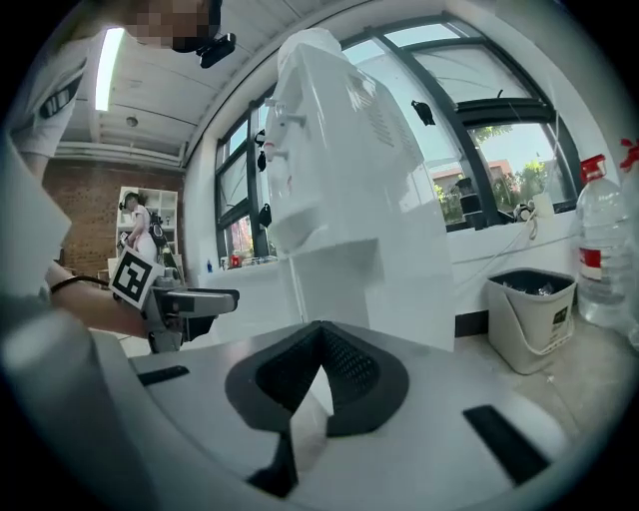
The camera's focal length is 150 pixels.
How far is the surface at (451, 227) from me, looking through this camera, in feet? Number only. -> 2.1
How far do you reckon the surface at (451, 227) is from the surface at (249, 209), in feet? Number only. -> 5.5
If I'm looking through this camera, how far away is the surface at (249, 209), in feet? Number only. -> 4.8
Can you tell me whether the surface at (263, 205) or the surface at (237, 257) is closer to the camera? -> surface at (263, 205)
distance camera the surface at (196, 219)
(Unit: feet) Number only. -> 5.8
